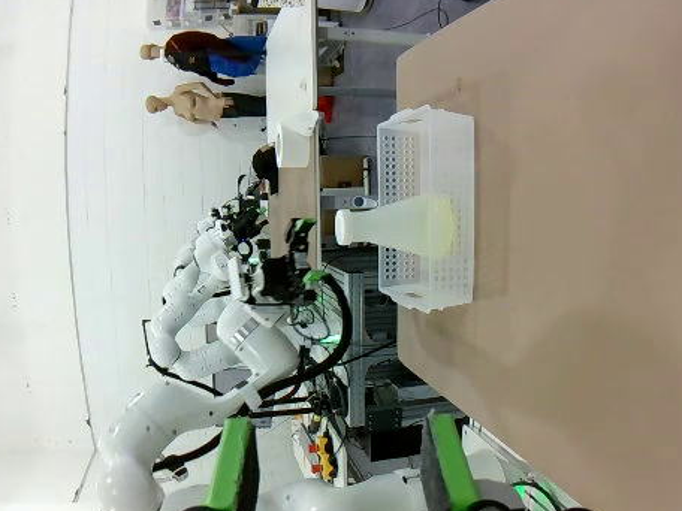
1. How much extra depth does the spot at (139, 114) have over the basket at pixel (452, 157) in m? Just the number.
3.43
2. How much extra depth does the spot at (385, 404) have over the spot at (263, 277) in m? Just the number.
1.17
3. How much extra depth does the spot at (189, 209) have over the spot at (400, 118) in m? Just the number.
3.53
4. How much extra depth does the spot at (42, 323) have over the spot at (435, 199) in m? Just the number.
3.22
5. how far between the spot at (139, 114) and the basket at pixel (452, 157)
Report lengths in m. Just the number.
4.01
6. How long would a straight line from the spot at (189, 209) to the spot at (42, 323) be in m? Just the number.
1.55
